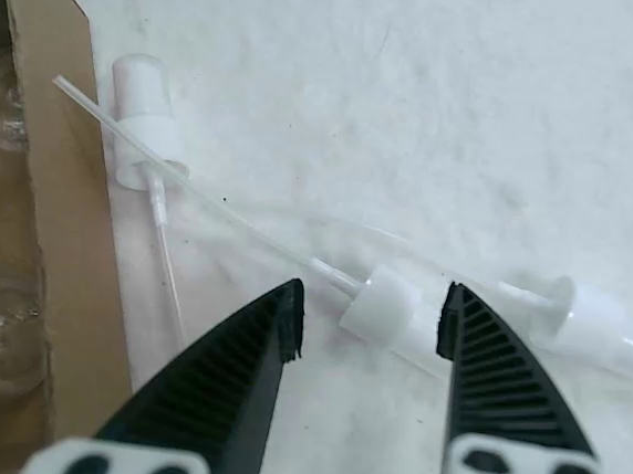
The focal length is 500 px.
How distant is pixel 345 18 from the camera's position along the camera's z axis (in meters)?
0.20

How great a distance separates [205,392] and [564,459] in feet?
0.20

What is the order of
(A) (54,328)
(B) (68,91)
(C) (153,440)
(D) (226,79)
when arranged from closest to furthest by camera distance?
1. (C) (153,440)
2. (A) (54,328)
3. (B) (68,91)
4. (D) (226,79)

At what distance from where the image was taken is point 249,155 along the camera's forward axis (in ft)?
0.61

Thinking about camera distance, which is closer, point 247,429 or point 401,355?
point 247,429

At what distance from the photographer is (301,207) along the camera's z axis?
179 mm

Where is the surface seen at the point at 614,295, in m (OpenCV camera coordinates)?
(0.100, 0.020, 0.163)

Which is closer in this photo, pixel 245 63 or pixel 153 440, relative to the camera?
pixel 153 440

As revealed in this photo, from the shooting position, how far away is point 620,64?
0.598ft

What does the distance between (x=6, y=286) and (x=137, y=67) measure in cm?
8.8

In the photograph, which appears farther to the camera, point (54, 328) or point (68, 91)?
point (68, 91)

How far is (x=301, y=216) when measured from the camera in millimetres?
179

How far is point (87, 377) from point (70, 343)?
0.49 inches

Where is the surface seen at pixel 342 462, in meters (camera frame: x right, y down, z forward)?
(0.008, 0.072, 0.158)

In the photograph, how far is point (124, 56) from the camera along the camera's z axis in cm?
19.9

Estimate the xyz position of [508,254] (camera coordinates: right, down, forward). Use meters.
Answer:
(0.066, 0.006, 0.169)

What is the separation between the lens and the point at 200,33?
19.9 centimetres

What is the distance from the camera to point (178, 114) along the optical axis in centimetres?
19.2

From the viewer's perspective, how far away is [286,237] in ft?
0.58

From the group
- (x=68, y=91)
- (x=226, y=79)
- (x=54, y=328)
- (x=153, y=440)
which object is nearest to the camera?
(x=153, y=440)

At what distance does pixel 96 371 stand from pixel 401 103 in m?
0.14

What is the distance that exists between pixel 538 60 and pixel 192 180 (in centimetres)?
13.6

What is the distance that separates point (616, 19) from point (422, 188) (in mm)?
101
